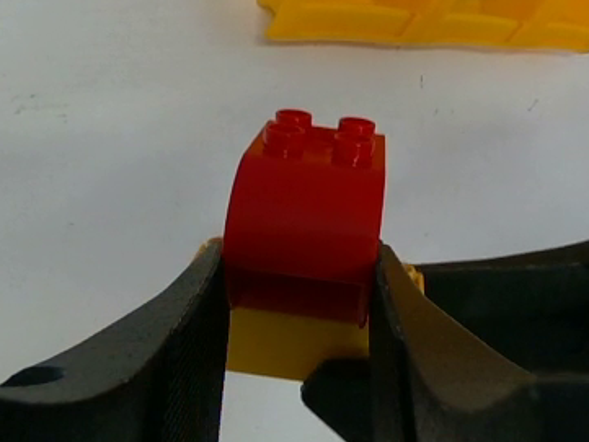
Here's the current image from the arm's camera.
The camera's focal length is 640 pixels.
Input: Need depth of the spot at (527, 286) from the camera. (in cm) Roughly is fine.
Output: approx. 18 cm
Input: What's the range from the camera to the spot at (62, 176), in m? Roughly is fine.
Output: approx. 0.35 m
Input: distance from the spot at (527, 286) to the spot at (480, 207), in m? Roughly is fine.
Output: approx. 0.39 m
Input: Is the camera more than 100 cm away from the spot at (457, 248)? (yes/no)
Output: no
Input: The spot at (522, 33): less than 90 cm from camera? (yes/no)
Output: yes
